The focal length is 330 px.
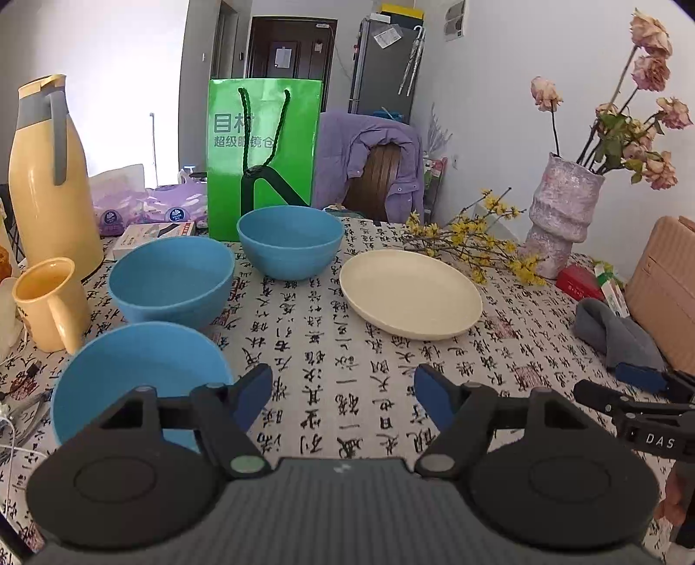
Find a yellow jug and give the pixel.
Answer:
(44,174)

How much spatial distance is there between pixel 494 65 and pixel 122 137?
2713mm

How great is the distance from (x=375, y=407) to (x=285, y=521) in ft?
0.819

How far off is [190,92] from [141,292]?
2.674m

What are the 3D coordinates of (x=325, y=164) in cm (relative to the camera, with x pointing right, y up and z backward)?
(-6.1, 42.0, -103.5)

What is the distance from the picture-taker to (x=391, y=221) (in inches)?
43.70

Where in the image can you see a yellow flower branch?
[469,239]

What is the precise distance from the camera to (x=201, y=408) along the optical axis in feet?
0.264

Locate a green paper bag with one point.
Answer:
(265, 148)

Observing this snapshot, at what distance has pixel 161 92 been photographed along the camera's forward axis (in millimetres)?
1876

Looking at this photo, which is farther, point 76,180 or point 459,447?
point 76,180

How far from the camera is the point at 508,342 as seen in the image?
37.5 centimetres

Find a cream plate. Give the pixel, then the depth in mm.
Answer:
(411, 294), 438 mm

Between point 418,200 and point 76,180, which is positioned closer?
point 76,180

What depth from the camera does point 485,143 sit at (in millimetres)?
1394

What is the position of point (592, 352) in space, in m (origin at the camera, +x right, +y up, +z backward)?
(0.369, -0.093, -0.372)

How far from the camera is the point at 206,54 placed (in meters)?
2.223

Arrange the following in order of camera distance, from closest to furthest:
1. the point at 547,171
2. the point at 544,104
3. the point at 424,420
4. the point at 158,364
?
the point at 158,364
the point at 424,420
the point at 544,104
the point at 547,171

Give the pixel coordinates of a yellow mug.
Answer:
[48,300]

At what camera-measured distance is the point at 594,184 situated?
42.7 cm

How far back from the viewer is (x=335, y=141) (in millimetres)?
1020

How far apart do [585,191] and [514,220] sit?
795 mm
